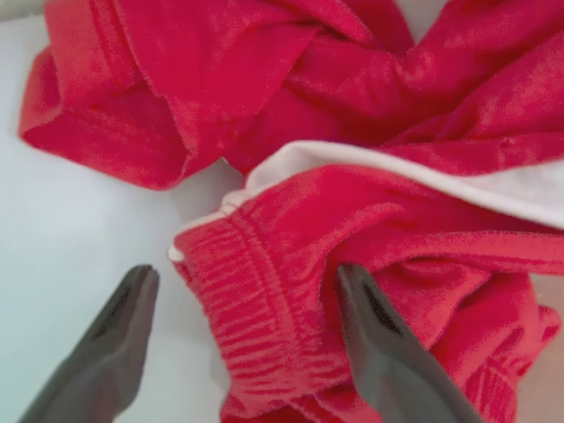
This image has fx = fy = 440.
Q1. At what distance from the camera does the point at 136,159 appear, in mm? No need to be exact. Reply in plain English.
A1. Close to 145mm.

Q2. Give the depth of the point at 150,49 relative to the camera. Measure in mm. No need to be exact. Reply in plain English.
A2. Somewhere near 126mm.

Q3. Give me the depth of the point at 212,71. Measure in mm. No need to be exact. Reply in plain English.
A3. Its depth is about 133mm.

